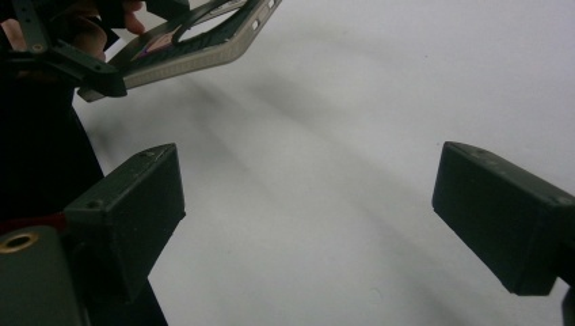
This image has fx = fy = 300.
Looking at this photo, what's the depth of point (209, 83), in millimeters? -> 307 mm or so.
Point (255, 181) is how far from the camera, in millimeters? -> The depth is 212 mm.
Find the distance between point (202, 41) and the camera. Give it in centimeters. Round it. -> The depth is 15 cm.
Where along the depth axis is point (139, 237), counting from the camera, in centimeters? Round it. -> About 7 cm from the camera.
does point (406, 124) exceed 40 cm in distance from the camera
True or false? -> false
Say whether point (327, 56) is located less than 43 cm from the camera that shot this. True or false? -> true
